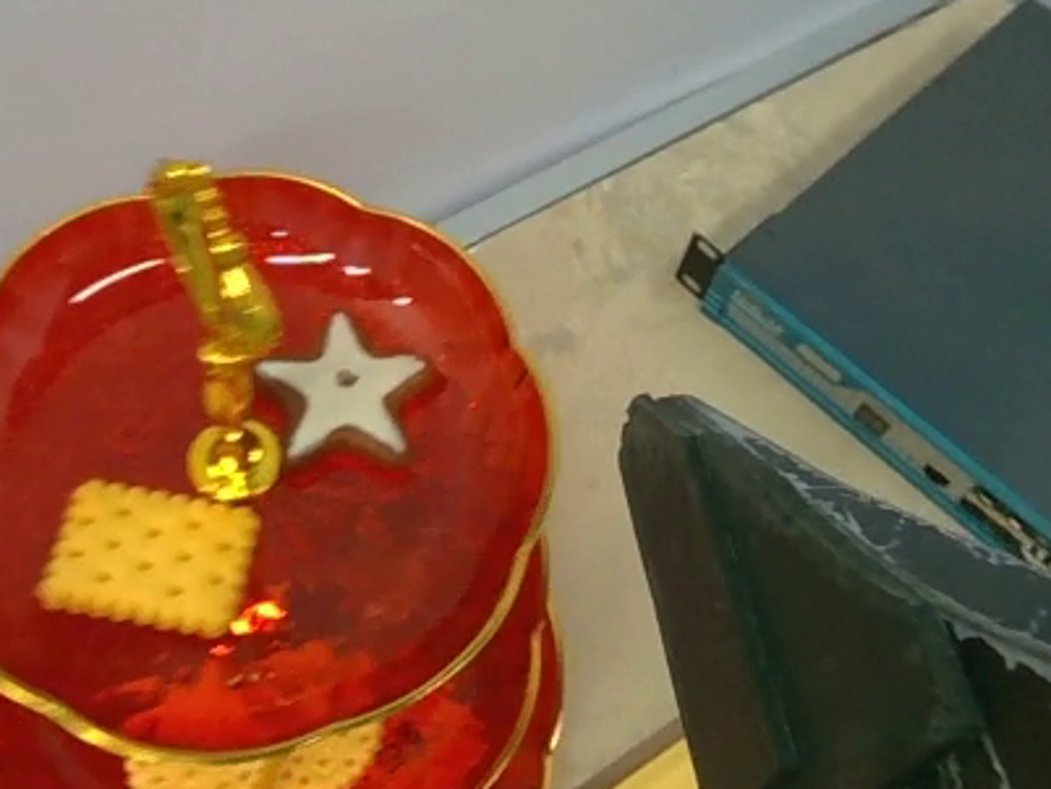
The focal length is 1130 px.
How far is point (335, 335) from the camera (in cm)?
30.5
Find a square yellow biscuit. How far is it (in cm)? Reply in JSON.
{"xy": [147, 563], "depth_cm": 26.9}
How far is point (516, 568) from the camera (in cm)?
26.0
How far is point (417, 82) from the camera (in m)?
0.545
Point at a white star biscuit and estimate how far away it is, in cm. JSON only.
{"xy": [341, 385], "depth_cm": 29.9}
